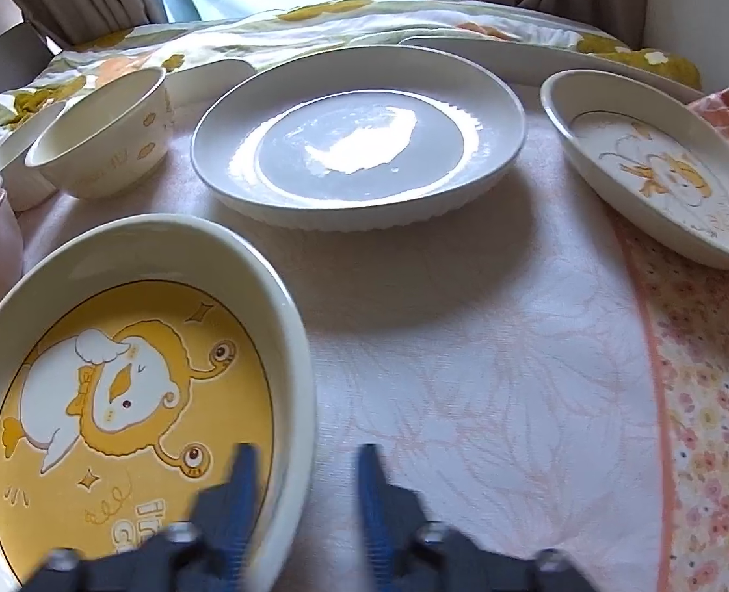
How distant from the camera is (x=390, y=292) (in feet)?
0.524

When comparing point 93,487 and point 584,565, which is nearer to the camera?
point 584,565

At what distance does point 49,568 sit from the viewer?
0.152 feet

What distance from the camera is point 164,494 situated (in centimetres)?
11.5

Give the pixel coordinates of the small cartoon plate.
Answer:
(660, 173)

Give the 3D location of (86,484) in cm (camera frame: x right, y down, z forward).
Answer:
(-10.9, 7.3, 11.7)

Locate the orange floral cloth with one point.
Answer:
[725,433]

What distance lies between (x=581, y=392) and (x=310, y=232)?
133 mm

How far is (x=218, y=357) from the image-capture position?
0.470 feet

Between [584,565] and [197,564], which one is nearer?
[197,564]

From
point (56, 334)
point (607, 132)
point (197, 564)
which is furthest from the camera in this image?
point (607, 132)

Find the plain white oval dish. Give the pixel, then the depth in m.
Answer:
(357, 140), 0.222 m

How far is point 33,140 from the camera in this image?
10.36 inches

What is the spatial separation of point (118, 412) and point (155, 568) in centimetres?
10.1

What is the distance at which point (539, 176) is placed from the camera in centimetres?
19.5

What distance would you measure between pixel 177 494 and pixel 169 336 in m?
0.066

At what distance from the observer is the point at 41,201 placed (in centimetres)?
25.1

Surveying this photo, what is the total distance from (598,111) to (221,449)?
30.9 cm

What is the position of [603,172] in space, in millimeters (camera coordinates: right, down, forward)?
(111, -60, 154)

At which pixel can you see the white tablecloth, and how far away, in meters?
(484, 368), 0.138 meters

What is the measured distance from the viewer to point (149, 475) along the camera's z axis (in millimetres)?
119
